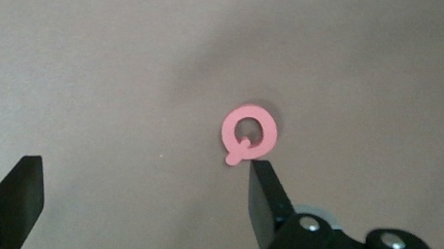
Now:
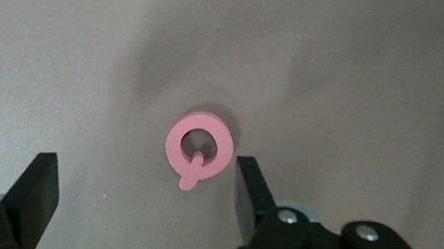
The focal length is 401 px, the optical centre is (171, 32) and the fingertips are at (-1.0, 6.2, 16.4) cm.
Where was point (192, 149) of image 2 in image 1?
[241, 134]
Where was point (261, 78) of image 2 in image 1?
[310, 86]
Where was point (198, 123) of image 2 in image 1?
[251, 113]
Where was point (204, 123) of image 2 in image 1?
[256, 114]
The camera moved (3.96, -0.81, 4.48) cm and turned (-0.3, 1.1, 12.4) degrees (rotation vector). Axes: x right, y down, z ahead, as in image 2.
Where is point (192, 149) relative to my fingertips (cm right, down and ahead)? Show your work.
Same point in image 1: (241, 134)
Lens distortion: small
Corrected for the turn = (241, 134) rotated by (0.3, -1.1, -12.4) degrees = (253, 115)
Shift in x = 253 - 192 = 61 px
Pixels from centre = 253 - 171 = 82 px
Depth = (focal length × move right - pixels from centre × move ahead) / shift = (401 × 3.96 - 82 × 4.48) / 61 = (1587.96 - 367.36) / 61 = 1220.6 / 61 = 20.0 cm
Right of the camera = (x - centre x) × depth / focal length = (192 - 171) × 20.0 / 401 = 1.0 cm
Down from the camera = (y - centre y) × depth / focal length = (149 - 32) × 20.0 / 401 = 5.8 cm
From the fingertips = (right, down, depth) - fingertips = (1.0, 5.8, 20.0) - (-1.0, 6.2, 16.4) = (2.0, -0.4, 3.6) cm
Would closing now pinch that exact spot? no
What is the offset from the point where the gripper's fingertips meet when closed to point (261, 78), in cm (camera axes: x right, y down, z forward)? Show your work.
Same point in image 1: (310, 86)
Lens distortion: small
Corrected for the turn = (310, 86) rotated by (0.3, -1.1, -12.4) degrees = (309, 53)
Shift in x = 309 - 261 = 48 px
Pixels from centre = 309 - 171 = 138 px
Depth = (focal length × move right - pixels from centre × move ahead) / shift = (401 × 3.96 - 138 × 4.48) / 48 = (1587.96 - 618.24) / 48 = 969.72 / 48 = 20.2 cm
Right of the camera = (x - centre x) × depth / focal length = (261 - 171) × 20.2 / 401 = 4.5 cm
Down from the camera = (y - centre y) × depth / focal length = (78 - 32) × 20.2 / 401 = 2.3 cm
From the fingertips = (right, down, depth) - fingertips = (4.5, 2.3, 20.2) - (-1.0, 6.2, 16.4) = (5.5, -3.9, 3.8) cm
Would closing now pinch that exact spot? no
